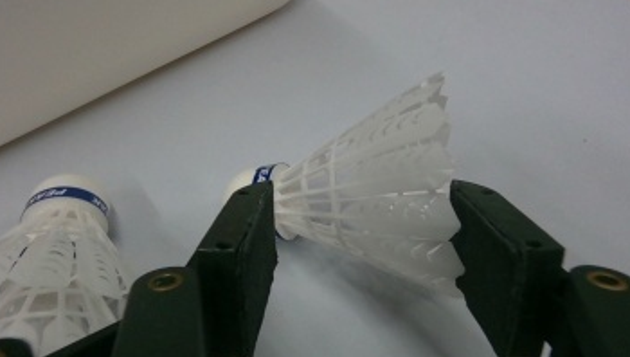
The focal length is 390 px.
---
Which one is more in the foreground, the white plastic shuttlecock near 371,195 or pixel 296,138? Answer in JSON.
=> {"value": "white plastic shuttlecock near 371,195"}
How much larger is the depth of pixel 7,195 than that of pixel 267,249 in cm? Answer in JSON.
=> {"value_cm": 7.9}
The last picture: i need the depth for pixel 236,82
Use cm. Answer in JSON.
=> {"value_cm": 20.0}
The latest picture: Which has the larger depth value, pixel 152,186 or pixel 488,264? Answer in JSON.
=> {"value": "pixel 152,186"}
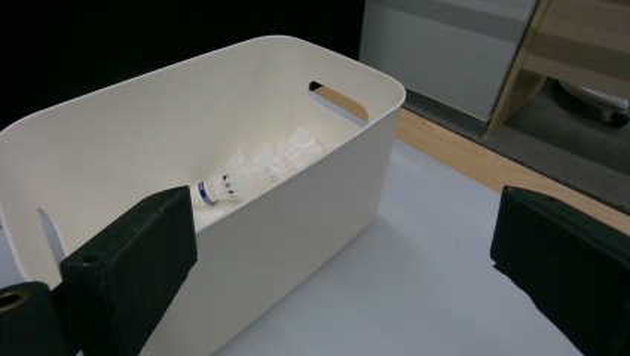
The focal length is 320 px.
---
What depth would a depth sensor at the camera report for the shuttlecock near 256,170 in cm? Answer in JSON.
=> {"value_cm": 33.5}
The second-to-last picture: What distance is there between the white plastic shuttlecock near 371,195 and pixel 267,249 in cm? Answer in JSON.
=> {"value_cm": 2.7}
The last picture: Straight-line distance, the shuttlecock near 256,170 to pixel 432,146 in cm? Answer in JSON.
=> {"value_cm": 26.4}
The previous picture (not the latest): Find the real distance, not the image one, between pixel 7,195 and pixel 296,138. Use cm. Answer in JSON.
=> {"value_cm": 12.5}
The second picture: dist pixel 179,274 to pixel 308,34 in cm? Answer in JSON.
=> {"value_cm": 131.2}
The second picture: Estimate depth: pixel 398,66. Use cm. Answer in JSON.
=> {"value_cm": 154.0}
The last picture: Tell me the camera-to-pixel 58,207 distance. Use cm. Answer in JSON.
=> {"value_cm": 24.7}
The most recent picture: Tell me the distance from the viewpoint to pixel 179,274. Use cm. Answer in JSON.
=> {"value_cm": 8.3}
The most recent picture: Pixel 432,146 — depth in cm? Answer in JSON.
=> {"value_cm": 46.0}
